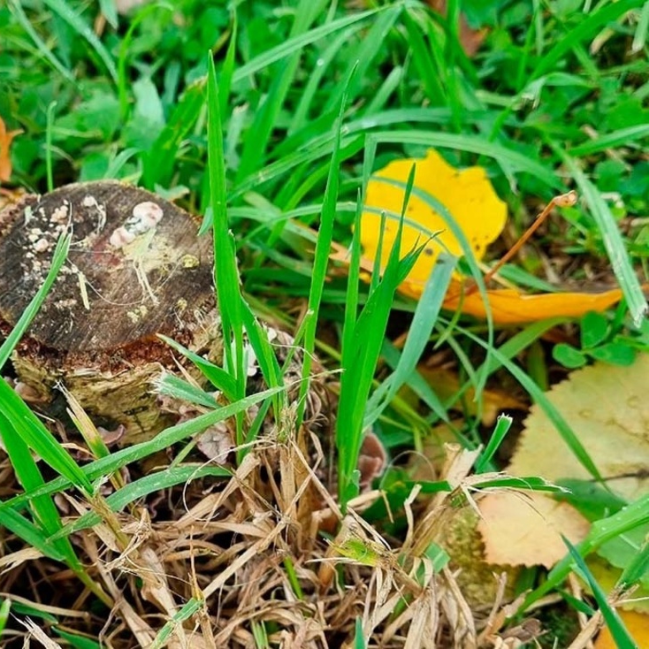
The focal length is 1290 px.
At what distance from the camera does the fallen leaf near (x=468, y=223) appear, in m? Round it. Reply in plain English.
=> It's roughly 0.44 m from the lens.
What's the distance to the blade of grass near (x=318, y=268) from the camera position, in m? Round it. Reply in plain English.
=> Approximately 0.34 m.
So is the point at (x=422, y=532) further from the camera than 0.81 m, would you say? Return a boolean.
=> false
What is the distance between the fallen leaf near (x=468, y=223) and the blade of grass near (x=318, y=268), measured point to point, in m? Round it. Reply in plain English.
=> It's about 0.12 m.
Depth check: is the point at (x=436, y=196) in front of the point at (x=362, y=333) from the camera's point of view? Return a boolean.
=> false
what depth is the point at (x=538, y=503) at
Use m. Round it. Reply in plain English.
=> About 0.40 m from the camera.
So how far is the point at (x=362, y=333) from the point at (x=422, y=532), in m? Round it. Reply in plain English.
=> Around 0.06 m, point to point.
